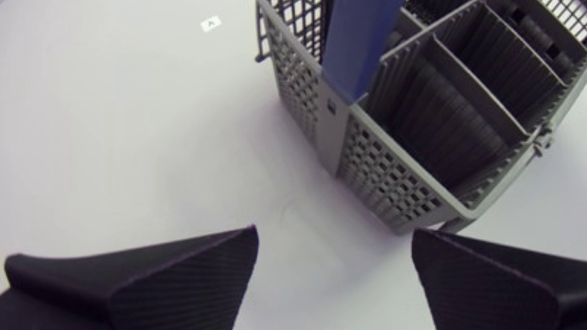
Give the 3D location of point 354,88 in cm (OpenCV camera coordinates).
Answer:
(2.2, -2.9, 12.0)

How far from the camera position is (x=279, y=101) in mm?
261

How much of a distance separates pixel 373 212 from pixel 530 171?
14.9 centimetres

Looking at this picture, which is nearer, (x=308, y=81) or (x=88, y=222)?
(x=308, y=81)

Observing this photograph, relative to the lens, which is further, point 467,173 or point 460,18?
point 467,173

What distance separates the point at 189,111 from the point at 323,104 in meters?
0.152

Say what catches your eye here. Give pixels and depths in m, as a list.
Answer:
- basket [444, 75]: 0.155 m

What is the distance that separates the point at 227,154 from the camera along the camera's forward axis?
25.0 centimetres

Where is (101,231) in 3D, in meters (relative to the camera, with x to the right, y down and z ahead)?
(-0.160, 0.055, 0.237)

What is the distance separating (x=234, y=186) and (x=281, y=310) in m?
0.095

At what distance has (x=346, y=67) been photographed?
4.45 inches

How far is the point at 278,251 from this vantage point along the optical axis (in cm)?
22.7

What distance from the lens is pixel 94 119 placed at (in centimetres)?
26.8

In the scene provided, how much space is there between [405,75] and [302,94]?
0.059 m

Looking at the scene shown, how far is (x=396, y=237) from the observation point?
22.4 cm

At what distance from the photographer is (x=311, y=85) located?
15.8cm

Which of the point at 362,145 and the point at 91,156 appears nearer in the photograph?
the point at 362,145

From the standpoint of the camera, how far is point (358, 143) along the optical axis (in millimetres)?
152
